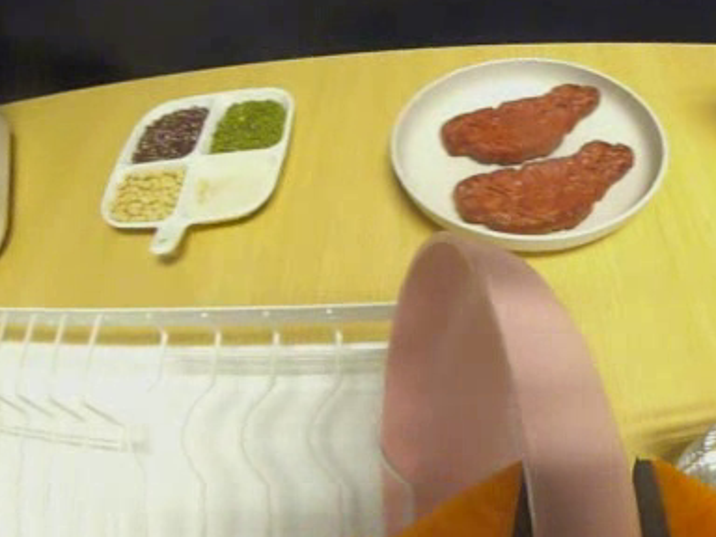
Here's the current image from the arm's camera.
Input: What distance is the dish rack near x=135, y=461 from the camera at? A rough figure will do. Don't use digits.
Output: thirty-three centimetres
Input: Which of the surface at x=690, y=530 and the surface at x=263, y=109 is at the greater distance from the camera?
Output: the surface at x=263, y=109
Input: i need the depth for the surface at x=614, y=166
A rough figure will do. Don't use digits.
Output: thirty-nine centimetres
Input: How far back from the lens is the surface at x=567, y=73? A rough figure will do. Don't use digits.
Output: forty-five centimetres
